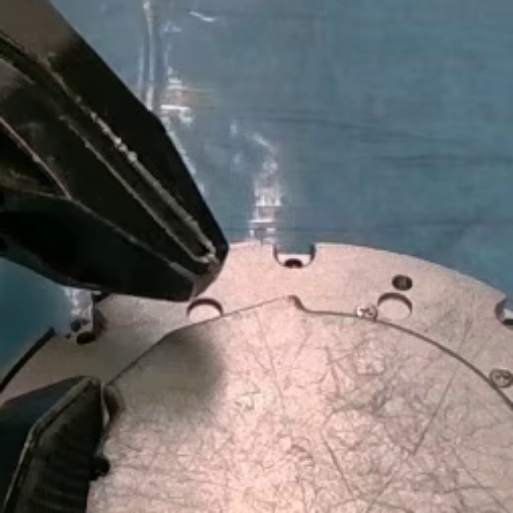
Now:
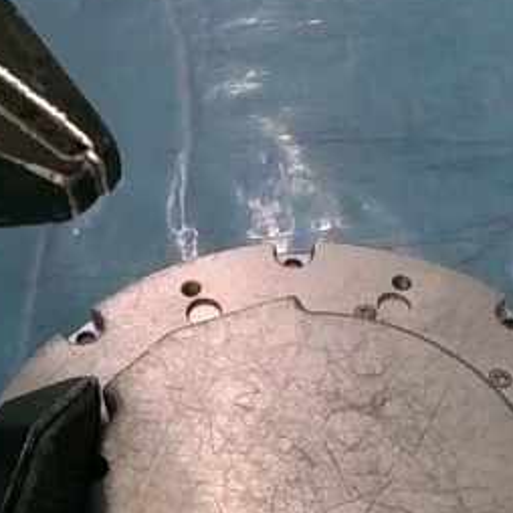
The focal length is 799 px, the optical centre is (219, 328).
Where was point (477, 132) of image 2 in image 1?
[434, 134]
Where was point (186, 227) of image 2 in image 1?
hidden
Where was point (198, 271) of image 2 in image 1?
hidden
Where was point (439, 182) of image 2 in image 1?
[395, 177]
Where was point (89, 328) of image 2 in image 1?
on the gripper
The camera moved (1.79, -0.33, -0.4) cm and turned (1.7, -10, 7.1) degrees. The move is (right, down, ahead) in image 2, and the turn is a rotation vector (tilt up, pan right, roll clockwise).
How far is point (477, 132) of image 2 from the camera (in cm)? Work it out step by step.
Match in image 1: (434, 134)
Lens distortion: small
Corrected for the turn = (434, 134) rotated by (-1.7, 10, -7.1) degrees = (563, 112)
Shift in x = 563 - 477 = 86 px
Pixels from centre = 563 - 219 = 344 px
Depth = (focal length * move right - pixels from centre * move ahead) / shift = (799 * 1.79 - 344 * (-0.4)) / 86 = (1430.21 - (-137.6)) / 86 = 1567.81 / 86 = 18.2 cm
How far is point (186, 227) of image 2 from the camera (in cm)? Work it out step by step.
Match in image 1: hidden, so can't triangulate
Depth by eye ≈ 18.0 cm
